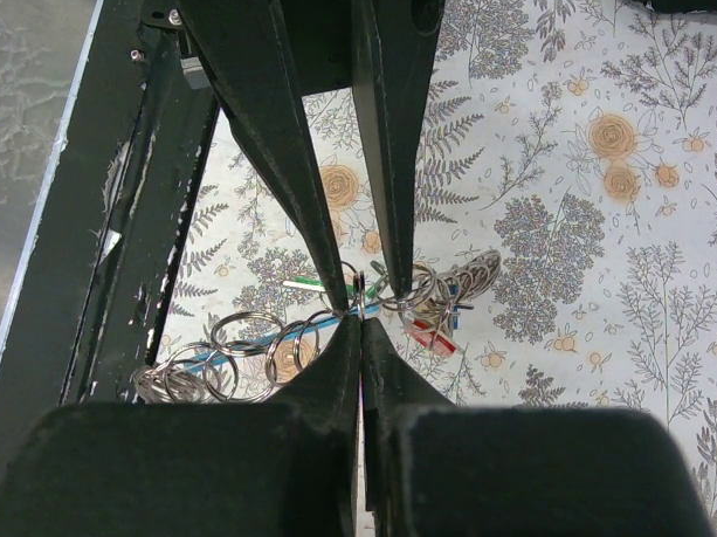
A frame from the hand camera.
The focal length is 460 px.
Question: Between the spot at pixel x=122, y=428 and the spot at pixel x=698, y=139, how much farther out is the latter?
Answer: around 34.6 centimetres

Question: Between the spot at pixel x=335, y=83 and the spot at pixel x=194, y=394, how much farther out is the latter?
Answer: around 21.1 centimetres

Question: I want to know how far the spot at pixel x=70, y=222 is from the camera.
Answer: around 38.9 centimetres

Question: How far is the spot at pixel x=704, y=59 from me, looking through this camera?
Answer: around 38.8 centimetres

